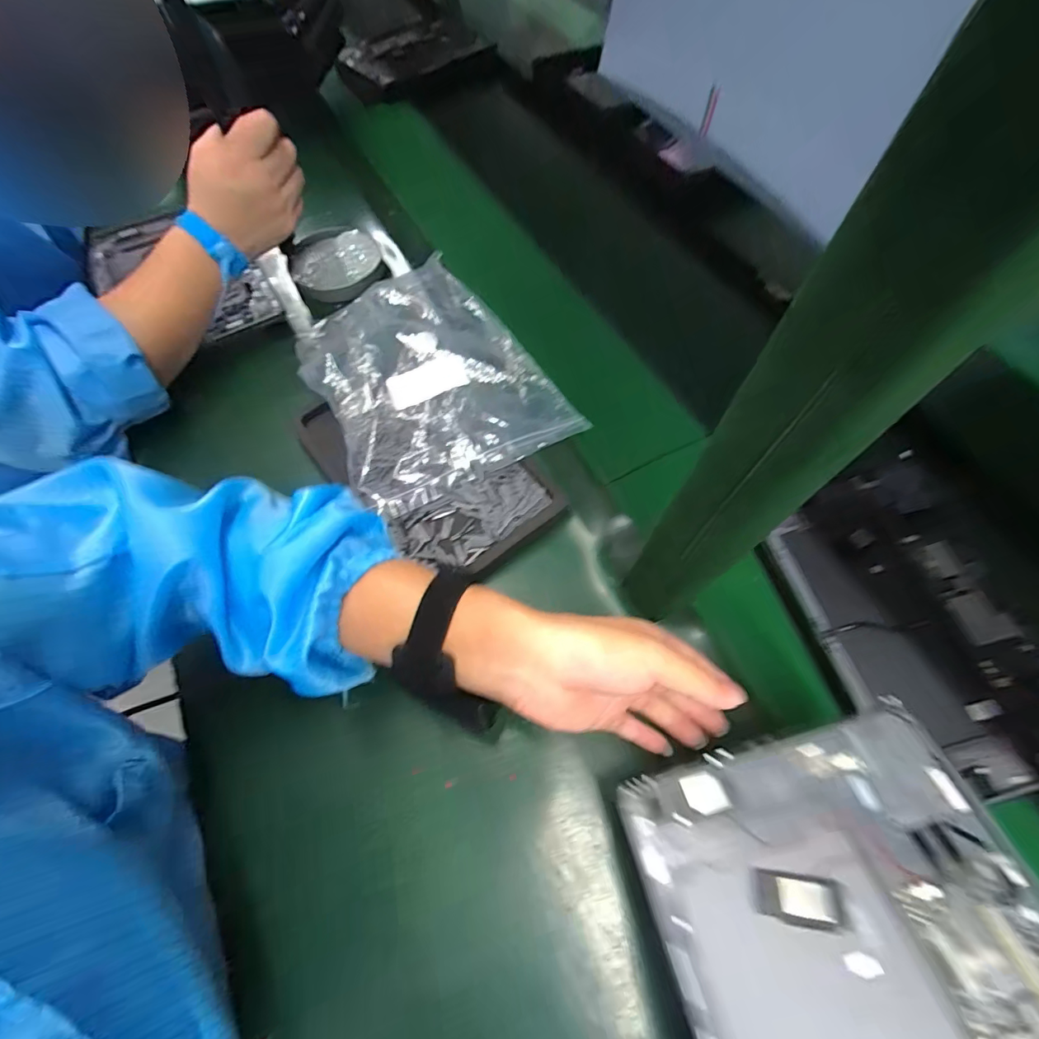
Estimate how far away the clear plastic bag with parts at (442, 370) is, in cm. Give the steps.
Opposite edges: (349, 483), (555, 385)
Real size ≈ 22.4 cm
Size in the image = √((555 - 349)² + (483 - 385)²) = 228 px
Focal length ≈ 470 px
Distance from the camera = focal length × real size / size in the image = 470 × 22.4 / 228 = 46.2 cm
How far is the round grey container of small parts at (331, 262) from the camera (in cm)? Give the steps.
Opposite edges: (289, 267), (385, 267)
Real size ≈ 11.4 cm
Size in the image = 385 - 289 = 96 px
Distance from the camera = focal length × real size / size in the image = 470 × 11.4 / 96 = 55.8 cm
